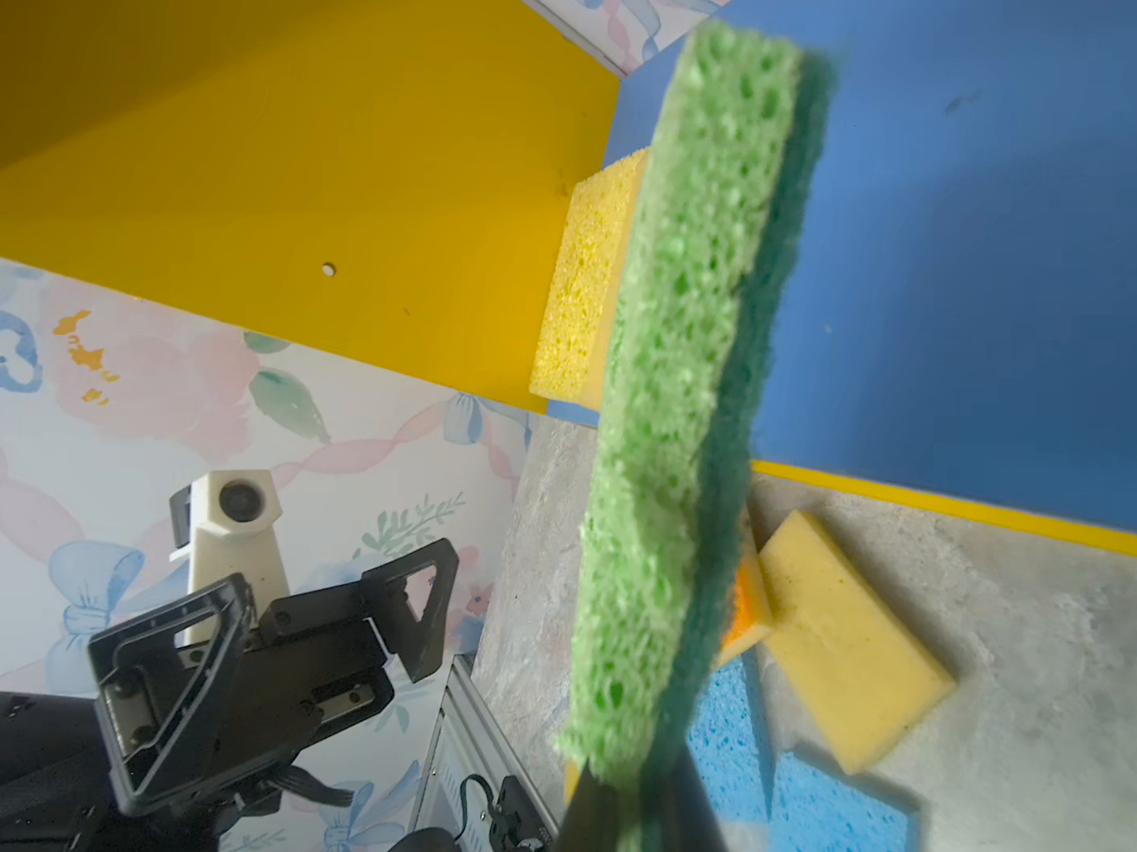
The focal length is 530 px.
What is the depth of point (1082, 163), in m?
0.131
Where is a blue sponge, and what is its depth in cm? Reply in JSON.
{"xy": [840, 837], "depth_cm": 27.2}
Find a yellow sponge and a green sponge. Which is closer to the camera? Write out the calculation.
Yellow sponge: at (862, 671), depth: about 27.3 cm
Green sponge: at (739, 124), depth: about 6.0 cm
Compare the depths: 6.0 < 27.3
Closer: green sponge
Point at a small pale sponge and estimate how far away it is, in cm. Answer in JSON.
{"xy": [750, 628], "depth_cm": 30.4}
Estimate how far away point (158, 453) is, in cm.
50.0
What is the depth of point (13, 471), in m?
0.447
